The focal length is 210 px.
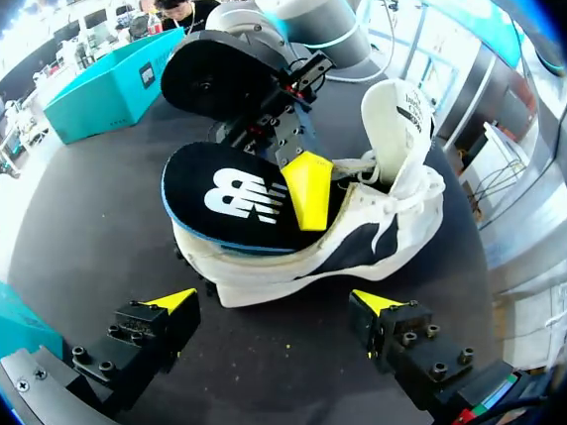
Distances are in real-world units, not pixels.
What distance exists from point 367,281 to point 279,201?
0.481 feet

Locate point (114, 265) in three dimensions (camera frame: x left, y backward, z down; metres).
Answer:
(0.206, -0.189, 0.066)

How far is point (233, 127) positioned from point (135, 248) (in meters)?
0.184

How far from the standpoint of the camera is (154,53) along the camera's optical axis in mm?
309

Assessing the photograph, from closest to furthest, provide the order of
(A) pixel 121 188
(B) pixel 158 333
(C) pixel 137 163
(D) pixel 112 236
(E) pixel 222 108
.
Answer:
(B) pixel 158 333 < (E) pixel 222 108 < (D) pixel 112 236 < (A) pixel 121 188 < (C) pixel 137 163

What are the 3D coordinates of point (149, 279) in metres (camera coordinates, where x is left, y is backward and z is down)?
(0.147, -0.188, 0.074)

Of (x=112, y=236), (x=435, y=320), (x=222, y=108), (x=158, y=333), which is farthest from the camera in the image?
(x=112, y=236)

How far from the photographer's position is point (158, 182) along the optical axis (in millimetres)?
253

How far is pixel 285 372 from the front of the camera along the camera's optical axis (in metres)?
0.155

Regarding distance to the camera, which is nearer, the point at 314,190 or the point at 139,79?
the point at 314,190

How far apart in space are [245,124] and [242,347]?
0.196 metres

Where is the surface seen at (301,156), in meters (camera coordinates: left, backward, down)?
(-0.010, -0.112, -0.031)

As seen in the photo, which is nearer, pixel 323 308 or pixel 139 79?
pixel 323 308

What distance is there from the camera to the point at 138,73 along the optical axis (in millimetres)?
282

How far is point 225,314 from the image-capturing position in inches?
7.10

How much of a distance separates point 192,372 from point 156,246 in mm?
146

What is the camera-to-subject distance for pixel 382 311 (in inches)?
2.85

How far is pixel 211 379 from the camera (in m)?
0.144

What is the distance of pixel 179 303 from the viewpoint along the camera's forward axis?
0.276 feet

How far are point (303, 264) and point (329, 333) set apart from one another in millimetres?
102

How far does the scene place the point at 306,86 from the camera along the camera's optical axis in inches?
4.97

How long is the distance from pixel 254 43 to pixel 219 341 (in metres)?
0.272

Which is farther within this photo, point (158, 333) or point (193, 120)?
point (193, 120)
